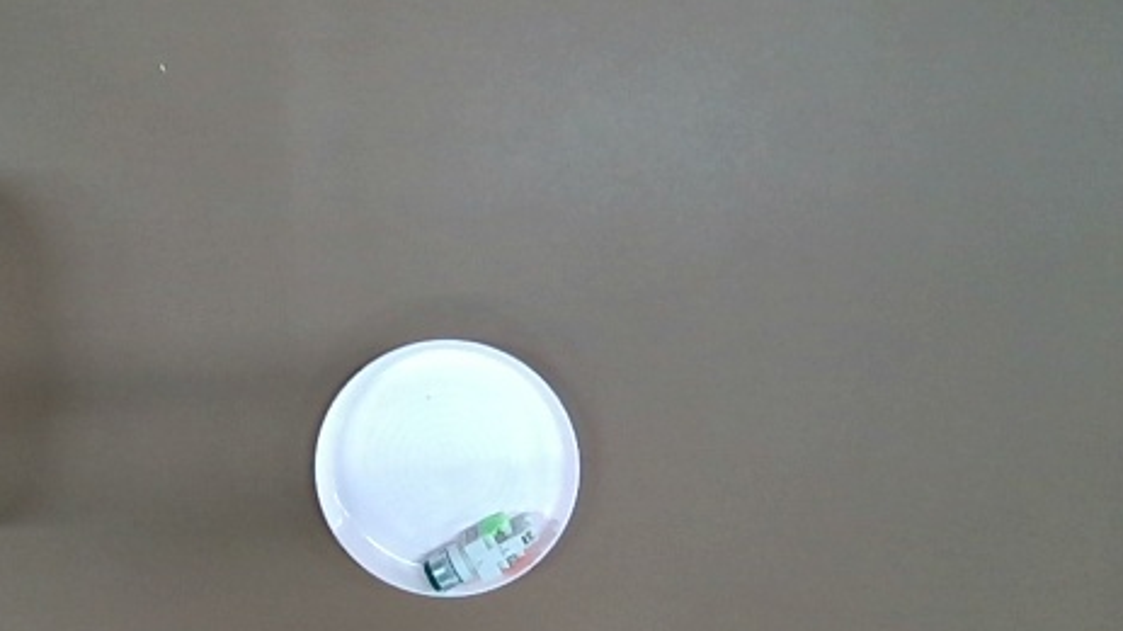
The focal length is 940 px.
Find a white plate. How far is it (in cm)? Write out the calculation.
Pixel: (425, 430)
Edge pixels: (354, 376), (539, 561)
Span in pixels = √((539 − 354)² + (561 − 376)²) = 262 px
Actual span ≈ 18.4 cm
Distance = focal length × actual span / span in pixels = 940 × 18.4 / 262 = 66.0 cm
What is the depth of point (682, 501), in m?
0.674
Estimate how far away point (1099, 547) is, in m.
0.672
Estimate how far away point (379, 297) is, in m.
0.655
